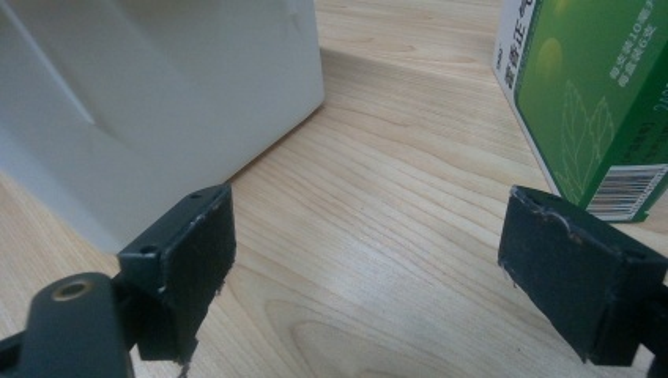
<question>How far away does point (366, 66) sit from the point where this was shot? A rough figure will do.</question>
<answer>11 in.</answer>
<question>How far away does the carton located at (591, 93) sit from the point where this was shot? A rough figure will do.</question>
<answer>5 in.</answer>
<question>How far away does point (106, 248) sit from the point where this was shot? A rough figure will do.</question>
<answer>6 in.</answer>
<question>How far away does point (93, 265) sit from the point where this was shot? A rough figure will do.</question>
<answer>7 in.</answer>
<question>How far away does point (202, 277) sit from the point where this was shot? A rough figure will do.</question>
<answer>3 in.</answer>
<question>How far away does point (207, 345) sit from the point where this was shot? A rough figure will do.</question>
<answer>5 in.</answer>
